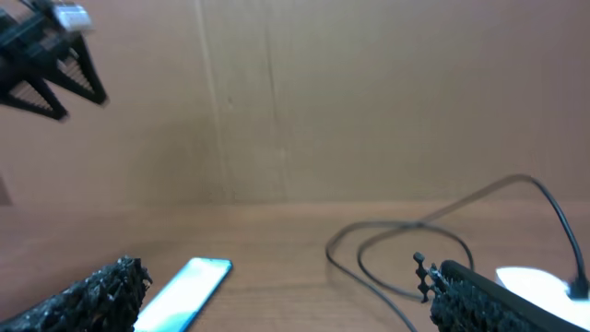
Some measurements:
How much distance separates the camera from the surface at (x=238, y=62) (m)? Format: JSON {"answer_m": 0.603}
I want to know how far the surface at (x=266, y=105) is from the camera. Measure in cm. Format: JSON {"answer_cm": 61.6}
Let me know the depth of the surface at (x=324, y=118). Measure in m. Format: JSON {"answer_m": 0.599}
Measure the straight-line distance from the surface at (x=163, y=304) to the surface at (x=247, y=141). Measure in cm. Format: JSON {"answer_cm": 35.5}
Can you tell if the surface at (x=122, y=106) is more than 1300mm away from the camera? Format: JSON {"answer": false}
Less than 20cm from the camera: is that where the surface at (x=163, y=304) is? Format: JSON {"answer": false}
